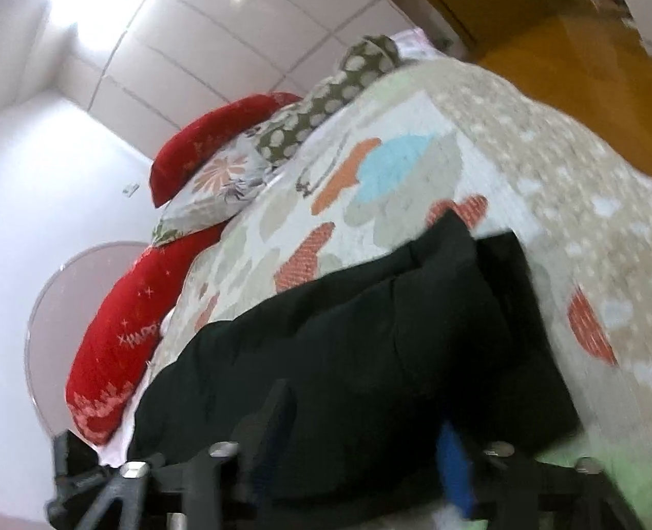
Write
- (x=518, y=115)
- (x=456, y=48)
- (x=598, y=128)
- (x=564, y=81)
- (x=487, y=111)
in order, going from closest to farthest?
(x=518, y=115) < (x=487, y=111) < (x=598, y=128) < (x=564, y=81) < (x=456, y=48)

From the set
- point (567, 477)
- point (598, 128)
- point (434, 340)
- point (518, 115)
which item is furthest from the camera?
point (598, 128)

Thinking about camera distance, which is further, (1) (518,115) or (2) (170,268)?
(2) (170,268)

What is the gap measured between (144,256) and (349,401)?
0.99m

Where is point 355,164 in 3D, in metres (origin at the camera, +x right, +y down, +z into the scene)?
(0.032, -0.117, 0.351)

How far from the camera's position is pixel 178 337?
63.0 centimetres

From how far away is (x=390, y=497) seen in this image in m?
0.10

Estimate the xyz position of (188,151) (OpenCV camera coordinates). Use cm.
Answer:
(-42.9, -36.3, 87.8)

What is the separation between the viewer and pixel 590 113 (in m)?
0.76

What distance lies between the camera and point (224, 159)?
0.89 m

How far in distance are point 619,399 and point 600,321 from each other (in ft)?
0.11

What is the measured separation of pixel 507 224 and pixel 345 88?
23.19 inches

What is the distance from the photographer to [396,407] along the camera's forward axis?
0.10 m

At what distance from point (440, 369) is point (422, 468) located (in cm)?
4.4

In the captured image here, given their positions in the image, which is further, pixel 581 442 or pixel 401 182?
pixel 401 182

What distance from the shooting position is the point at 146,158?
2.33 m

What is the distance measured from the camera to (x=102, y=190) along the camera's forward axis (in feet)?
6.24

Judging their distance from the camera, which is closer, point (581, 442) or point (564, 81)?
point (581, 442)

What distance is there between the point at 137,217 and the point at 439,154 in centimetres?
234.2

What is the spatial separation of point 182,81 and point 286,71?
790 mm

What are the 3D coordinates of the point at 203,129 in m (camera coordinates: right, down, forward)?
(-0.389, -0.434, 0.884)

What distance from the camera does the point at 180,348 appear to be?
1.891 feet

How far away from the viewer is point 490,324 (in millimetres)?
96
